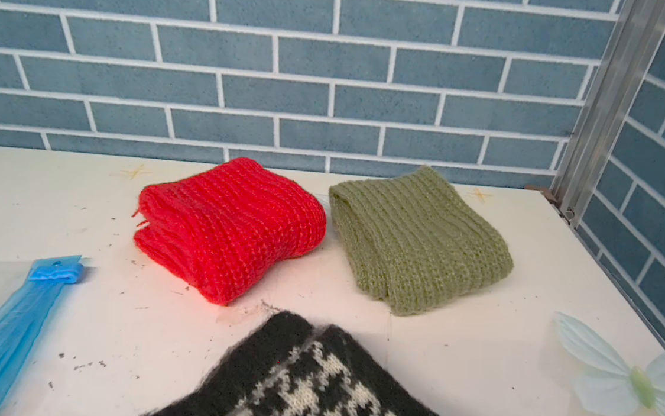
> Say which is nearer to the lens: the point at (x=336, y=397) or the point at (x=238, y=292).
The point at (x=336, y=397).
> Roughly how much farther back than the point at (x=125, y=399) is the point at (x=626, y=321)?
About 8.6 cm.
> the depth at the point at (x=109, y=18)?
About 41.0 cm.
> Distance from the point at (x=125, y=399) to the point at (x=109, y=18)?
About 35.2 cm.
